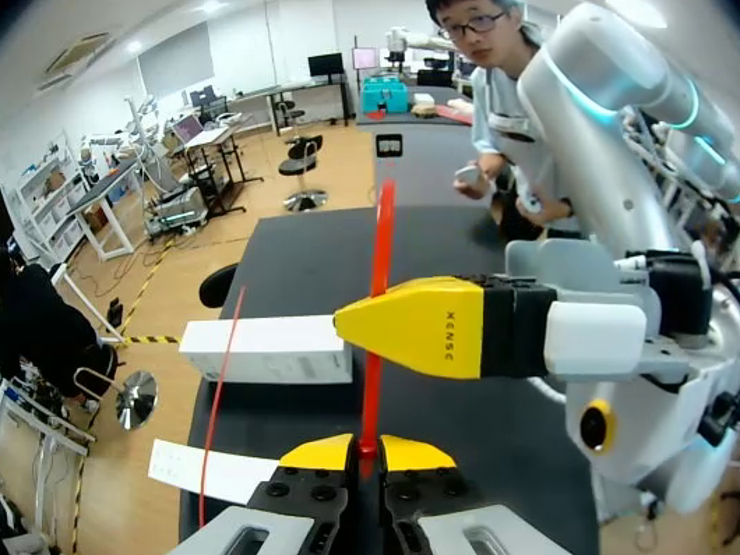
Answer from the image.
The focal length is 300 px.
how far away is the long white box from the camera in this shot about 397 mm
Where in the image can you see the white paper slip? (205, 470)
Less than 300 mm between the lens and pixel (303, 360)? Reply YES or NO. NO
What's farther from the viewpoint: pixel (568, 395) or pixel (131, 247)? pixel (131, 247)
